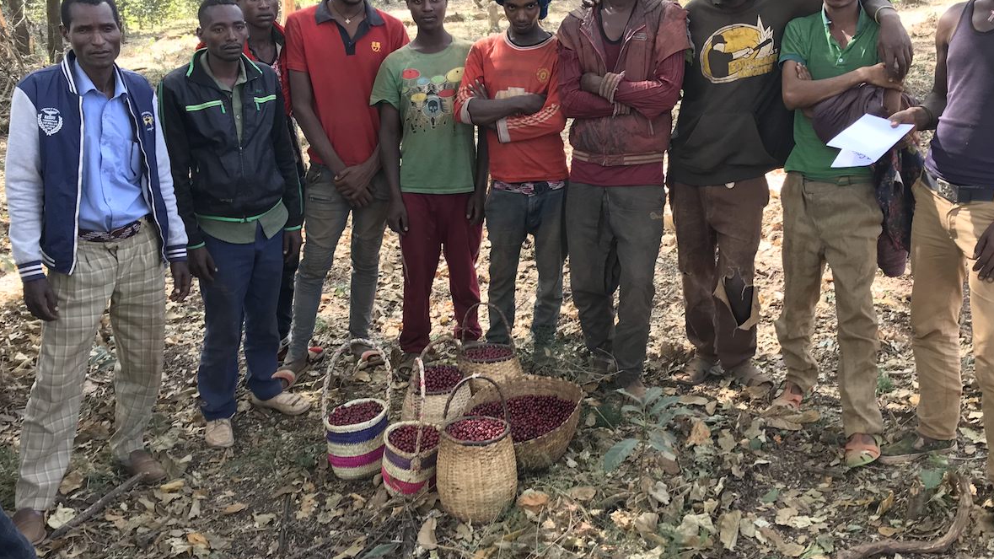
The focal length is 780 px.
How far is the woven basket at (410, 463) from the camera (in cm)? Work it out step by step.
Endpoints: (410, 420), (410, 496)
Real size ~ 35.7 cm
Size in the image = 496 - 420 = 76 px
Distance from the camera = focal length * real size / size in the image = 780 * 35.7 / 76 = 366.4 cm
